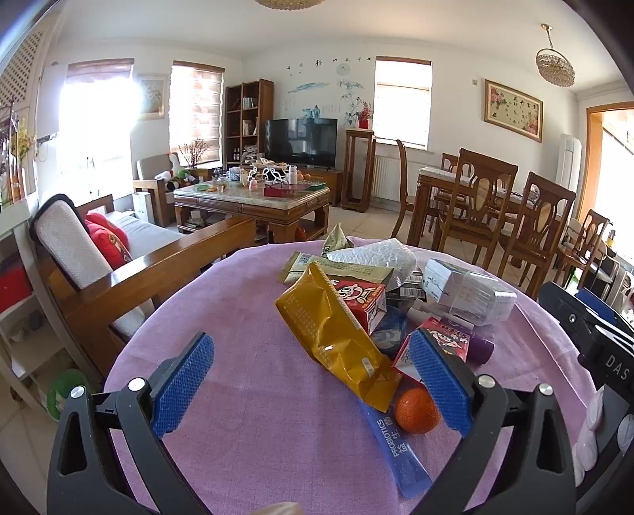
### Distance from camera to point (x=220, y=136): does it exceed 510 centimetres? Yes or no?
No

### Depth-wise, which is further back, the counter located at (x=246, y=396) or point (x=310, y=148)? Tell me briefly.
Point (x=310, y=148) is farther.

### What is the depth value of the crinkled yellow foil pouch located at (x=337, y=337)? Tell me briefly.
Roughly 20 centimetres from the viewpoint.

